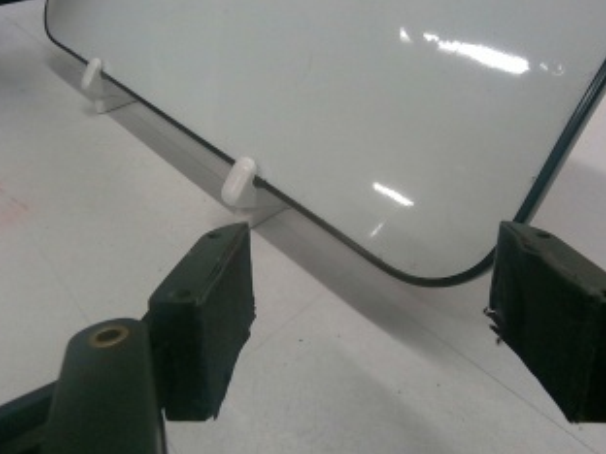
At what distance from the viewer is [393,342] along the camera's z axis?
0.160 m

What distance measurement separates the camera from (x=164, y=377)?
7.1cm

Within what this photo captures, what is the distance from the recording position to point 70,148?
0.905 ft

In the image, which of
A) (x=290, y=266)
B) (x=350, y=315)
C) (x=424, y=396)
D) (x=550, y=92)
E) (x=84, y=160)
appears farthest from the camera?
(x=84, y=160)

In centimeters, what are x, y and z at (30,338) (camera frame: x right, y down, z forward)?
(-10.8, 4.4, 17.5)

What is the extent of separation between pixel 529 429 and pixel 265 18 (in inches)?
7.85

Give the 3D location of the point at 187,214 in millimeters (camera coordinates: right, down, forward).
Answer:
(-59, -6, 223)

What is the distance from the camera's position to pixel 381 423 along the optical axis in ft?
0.457

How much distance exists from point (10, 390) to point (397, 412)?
13.8cm

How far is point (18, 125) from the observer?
0.301 meters

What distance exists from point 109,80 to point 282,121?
0.520 ft

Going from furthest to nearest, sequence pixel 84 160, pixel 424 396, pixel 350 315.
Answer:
pixel 84 160, pixel 350 315, pixel 424 396

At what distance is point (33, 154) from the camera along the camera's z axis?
0.273 m

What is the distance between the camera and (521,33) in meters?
0.128

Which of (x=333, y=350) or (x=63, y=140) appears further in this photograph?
(x=63, y=140)

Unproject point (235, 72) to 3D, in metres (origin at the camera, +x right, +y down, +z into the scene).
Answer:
(-0.032, -0.075, 0.208)

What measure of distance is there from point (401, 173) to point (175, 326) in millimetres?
105

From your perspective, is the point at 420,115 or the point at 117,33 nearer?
the point at 420,115

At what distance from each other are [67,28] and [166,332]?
1.132 ft

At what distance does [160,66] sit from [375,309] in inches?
7.20

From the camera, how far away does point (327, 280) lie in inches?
7.27

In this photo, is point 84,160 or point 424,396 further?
point 84,160

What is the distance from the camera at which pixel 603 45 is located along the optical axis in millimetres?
114
